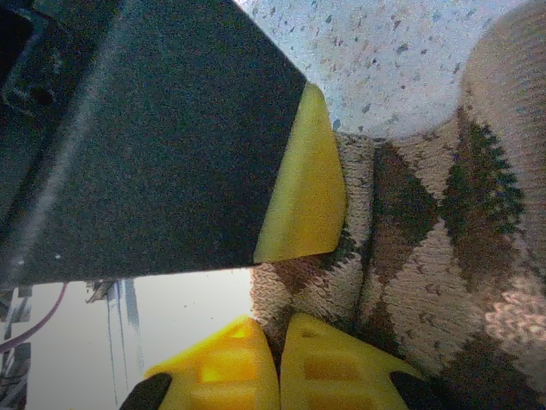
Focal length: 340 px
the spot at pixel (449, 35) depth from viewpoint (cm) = 8
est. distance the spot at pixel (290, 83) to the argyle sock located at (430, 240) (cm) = 5
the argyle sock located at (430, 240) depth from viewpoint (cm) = 8
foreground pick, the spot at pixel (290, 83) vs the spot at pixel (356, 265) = spot at pixel (290, 83)
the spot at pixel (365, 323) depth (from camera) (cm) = 9
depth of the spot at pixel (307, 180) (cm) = 7
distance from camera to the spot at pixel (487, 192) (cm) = 7
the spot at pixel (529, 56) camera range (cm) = 6
